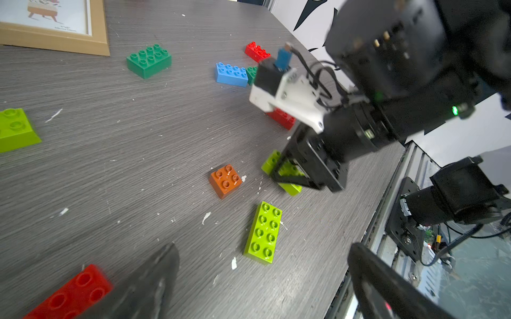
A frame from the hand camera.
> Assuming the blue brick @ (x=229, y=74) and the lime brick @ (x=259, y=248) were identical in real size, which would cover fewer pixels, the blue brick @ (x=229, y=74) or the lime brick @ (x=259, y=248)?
the blue brick
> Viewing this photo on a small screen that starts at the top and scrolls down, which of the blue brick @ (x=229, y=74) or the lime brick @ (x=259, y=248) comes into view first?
the blue brick
